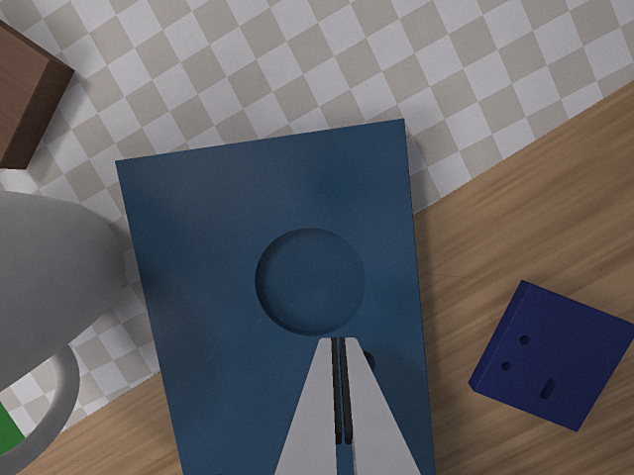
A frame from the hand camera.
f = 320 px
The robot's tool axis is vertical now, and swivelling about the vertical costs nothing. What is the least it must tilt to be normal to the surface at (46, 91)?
90°
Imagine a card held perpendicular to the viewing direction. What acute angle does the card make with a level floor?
9°
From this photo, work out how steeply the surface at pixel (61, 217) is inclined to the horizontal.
83°
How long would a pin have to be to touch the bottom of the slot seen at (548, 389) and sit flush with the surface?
0.5 cm
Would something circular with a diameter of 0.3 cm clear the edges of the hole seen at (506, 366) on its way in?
Yes
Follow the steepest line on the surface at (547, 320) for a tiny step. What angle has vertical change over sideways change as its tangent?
0°
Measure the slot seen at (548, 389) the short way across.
0.5 cm
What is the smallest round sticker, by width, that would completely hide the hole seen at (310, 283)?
5.4 cm
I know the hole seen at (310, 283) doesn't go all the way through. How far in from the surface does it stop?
0.6 cm
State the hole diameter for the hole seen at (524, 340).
0.5 cm
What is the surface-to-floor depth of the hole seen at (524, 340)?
0.5 cm
